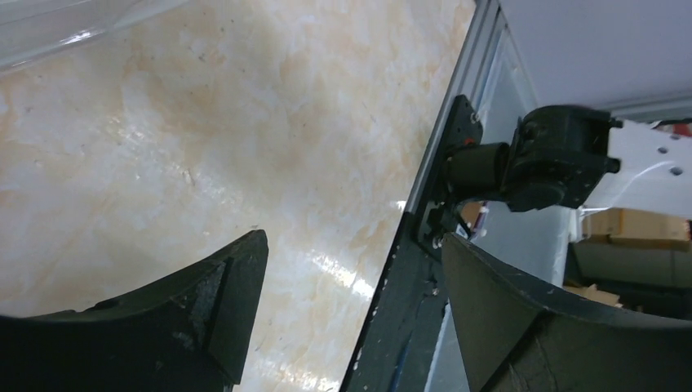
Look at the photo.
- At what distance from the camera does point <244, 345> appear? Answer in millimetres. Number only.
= 120
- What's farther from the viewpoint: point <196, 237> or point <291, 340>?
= point <291, 340>
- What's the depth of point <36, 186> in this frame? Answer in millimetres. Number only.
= 150
